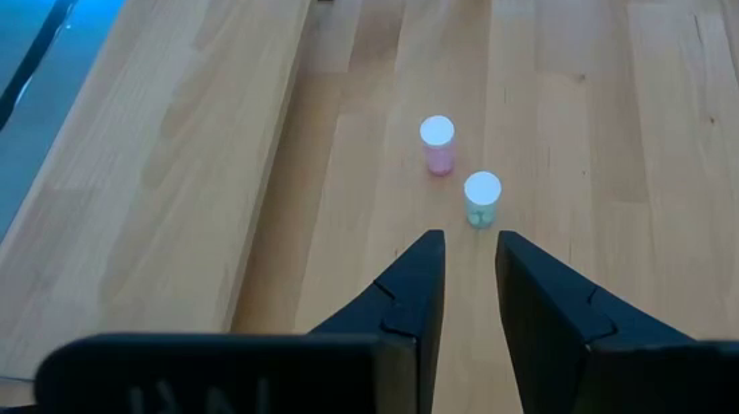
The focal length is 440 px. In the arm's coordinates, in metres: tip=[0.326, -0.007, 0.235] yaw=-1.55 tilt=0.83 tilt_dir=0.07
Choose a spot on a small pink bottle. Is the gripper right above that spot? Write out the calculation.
Small pink bottle: pixel (436, 127)
Spot straight below the gripper: (464, 352)
Offset right in the picture ~ -0.018 m
Offset up in the picture ~ 0.155 m
Picture right, in the arm's axes = (cos(yaw), sin(yaw)) = (cos(-1.55), sin(-1.55)) = (0.021, -1.000)
Picture up, in the arm's axes = (-sin(yaw), cos(yaw)) = (1.000, 0.021)
Move = offset right * picture right + offset up * picture up = -0.018 * (0.021, -1.000) + 0.155 * (1.000, 0.021) = (0.155, 0.021) m
Target = tip + move = (0.326, -0.007) + (0.155, 0.021) = (0.481, 0.014) m
Distance to move = sqrt(0.155**2 + 0.021**2) = 0.156 m
Lined up (within 0.02 m)? 0.156 >= 0.02, so no
